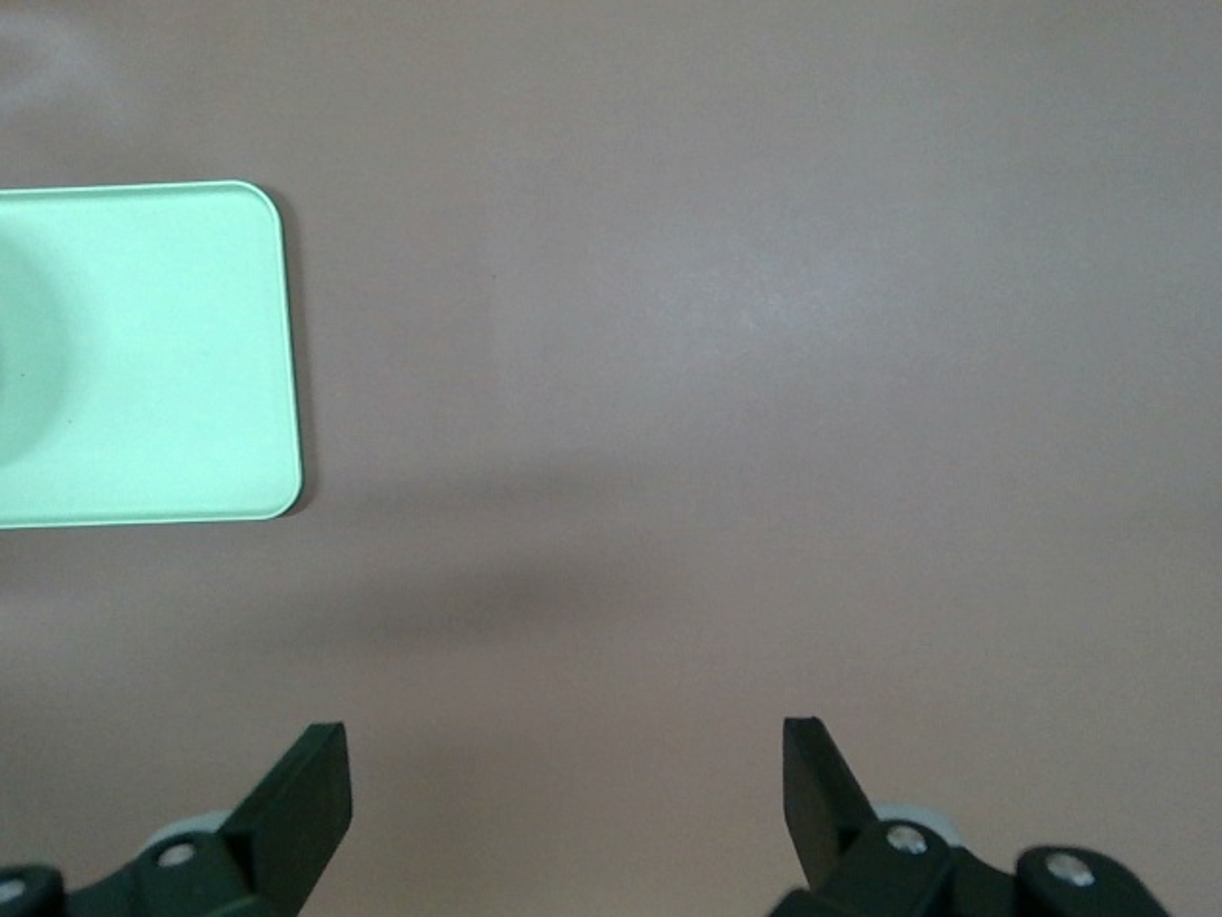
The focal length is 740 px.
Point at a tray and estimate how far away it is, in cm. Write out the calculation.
Location: (149, 402)
Endpoints: (140, 186), (151, 520)
Apparent span = sqrt((151 - 140)**2 + (520 - 186)**2) = 334 px
True span ~ 26.6 cm
Distance from the camera = focal length * true span / apparent span = 740 * 26.6 / 334 = 58.9 cm
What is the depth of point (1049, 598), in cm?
59.6
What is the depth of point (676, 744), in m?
0.616
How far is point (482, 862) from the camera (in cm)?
63.1
